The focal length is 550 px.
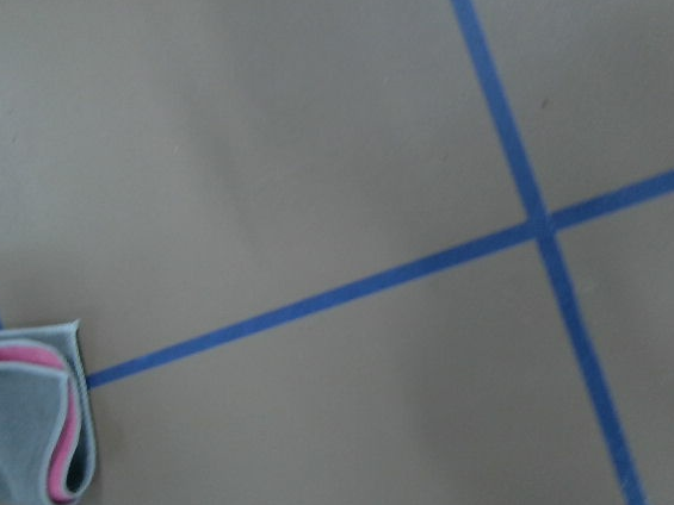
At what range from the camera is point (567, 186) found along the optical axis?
0.294 meters

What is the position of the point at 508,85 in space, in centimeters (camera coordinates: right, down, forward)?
(9.6, -9.4, 30.7)

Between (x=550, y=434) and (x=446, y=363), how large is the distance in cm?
6.0

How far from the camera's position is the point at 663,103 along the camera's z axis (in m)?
0.292

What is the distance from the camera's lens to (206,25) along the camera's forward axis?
0.350m

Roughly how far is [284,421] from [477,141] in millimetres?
187

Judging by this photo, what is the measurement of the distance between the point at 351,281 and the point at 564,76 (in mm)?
163

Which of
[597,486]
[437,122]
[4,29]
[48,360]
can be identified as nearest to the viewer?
[597,486]

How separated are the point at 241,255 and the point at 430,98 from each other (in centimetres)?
14.2

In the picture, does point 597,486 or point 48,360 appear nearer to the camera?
point 597,486

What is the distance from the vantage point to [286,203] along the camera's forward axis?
0.320m

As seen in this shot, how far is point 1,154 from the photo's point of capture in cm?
36.4

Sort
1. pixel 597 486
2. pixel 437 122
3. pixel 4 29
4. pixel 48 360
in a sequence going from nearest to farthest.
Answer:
pixel 597 486, pixel 437 122, pixel 48 360, pixel 4 29

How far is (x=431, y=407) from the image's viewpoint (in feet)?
0.949

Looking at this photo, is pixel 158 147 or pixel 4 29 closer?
pixel 158 147

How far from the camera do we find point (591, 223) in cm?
28.9

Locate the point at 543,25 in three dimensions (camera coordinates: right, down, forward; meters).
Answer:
(0.116, -0.128, 0.309)

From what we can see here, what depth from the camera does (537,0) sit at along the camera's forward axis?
1.022 feet

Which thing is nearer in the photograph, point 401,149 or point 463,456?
point 463,456

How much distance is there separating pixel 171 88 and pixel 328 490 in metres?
0.257

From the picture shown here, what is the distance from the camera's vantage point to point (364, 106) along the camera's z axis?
0.321 metres

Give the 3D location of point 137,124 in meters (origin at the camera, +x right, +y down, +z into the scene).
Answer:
(-0.127, -0.082, 0.348)

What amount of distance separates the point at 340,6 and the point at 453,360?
22.0 centimetres
